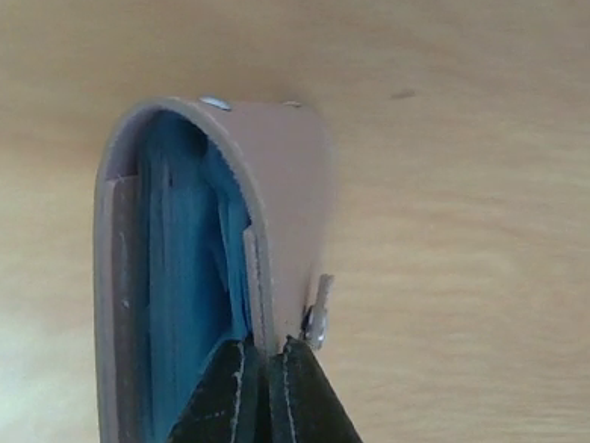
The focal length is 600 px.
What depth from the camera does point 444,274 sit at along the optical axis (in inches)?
9.02

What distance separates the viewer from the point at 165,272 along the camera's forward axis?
107 mm

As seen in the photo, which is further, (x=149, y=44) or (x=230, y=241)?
(x=149, y=44)

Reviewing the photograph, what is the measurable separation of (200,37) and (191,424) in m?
0.134

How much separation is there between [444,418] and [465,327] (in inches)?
1.44

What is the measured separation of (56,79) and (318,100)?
82 millimetres

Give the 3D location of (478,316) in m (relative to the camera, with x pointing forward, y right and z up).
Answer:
(0.240, 0.071, -0.036)

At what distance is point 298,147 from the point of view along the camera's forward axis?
6.11 inches

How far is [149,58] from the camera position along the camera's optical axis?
0.171 meters

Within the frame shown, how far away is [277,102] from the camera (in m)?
0.189

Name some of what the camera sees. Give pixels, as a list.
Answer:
- card holder (211,239)

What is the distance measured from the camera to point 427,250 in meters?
0.224

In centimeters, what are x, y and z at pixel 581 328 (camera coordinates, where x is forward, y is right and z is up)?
(26.3, 12.1, -4.5)

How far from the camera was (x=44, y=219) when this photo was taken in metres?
0.169

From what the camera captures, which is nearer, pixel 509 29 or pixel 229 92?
pixel 229 92

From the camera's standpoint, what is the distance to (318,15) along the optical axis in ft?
0.619

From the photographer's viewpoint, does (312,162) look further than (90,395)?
No

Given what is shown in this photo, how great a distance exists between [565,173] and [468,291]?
2.47 inches
